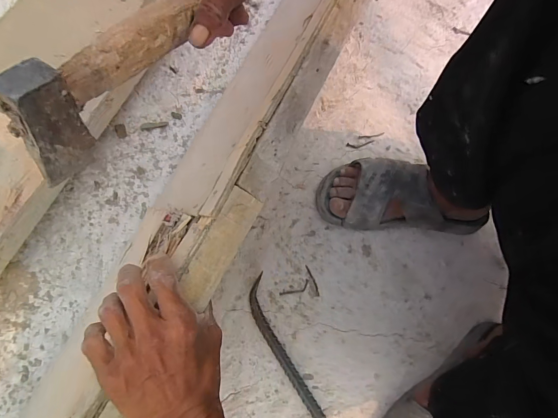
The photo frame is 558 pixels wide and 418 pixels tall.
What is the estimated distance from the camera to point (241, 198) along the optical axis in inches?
12.64

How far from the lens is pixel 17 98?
0.524 feet

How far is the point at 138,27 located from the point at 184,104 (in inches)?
13.40

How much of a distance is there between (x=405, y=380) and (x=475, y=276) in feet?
0.640

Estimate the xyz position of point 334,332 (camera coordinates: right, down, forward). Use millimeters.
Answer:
(78, 180, 489)

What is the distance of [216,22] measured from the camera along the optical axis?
0.251 m

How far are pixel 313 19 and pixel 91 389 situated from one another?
44.9 centimetres

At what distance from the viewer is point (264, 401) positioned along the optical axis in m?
0.451

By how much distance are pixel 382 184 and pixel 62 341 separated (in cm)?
51.0

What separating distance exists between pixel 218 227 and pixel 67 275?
304 millimetres

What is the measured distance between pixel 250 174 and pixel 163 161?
247mm

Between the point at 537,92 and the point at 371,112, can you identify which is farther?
the point at 371,112

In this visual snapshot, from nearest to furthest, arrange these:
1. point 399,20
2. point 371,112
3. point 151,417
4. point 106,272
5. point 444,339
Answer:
point 151,417 → point 106,272 → point 444,339 → point 371,112 → point 399,20

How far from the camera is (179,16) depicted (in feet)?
0.783

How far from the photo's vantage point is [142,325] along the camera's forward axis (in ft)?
0.787

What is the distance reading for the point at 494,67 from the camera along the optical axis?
287 millimetres

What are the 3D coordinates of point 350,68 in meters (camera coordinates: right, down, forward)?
(0.125, -0.252, 0.605)

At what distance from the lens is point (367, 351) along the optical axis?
49.2 centimetres

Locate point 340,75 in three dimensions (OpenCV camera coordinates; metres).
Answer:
(0.107, -0.237, 0.596)

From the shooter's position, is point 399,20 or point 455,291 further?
point 399,20

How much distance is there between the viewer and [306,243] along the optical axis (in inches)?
20.25

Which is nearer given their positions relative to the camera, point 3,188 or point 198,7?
point 198,7

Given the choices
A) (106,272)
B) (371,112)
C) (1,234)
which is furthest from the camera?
(371,112)
